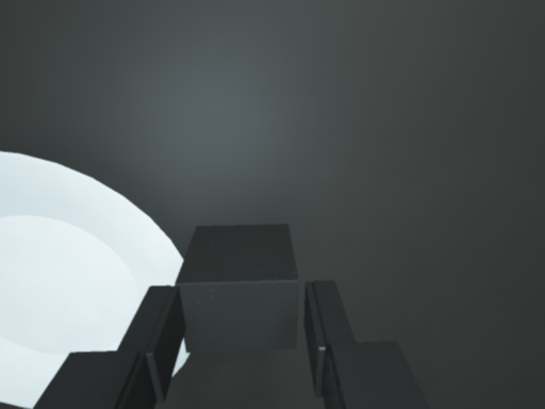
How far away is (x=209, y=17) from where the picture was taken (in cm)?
17.5

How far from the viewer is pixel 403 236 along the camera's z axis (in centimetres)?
23.9

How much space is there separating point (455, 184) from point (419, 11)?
11.5 cm

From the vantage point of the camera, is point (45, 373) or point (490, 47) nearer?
point (490, 47)

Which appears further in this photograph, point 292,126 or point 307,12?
point 292,126

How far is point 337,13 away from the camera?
0.177m

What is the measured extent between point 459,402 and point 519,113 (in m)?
0.289

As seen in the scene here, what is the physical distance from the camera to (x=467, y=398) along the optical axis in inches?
12.68

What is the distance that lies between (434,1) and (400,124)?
0.068 meters

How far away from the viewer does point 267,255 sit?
0.193m

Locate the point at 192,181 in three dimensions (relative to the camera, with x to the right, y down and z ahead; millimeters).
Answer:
(-55, -16, 214)

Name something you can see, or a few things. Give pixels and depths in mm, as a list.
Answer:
- box (240, 289): 171 mm
- plate (68, 271): 235 mm

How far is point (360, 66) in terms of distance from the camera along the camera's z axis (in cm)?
18.9

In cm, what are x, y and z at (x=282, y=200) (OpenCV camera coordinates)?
(0.7, -0.3, 22.3)

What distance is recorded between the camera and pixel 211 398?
0.306 metres

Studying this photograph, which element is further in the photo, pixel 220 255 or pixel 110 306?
pixel 110 306

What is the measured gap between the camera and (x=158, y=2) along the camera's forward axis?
17.1cm

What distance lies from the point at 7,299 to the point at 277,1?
28.6 cm
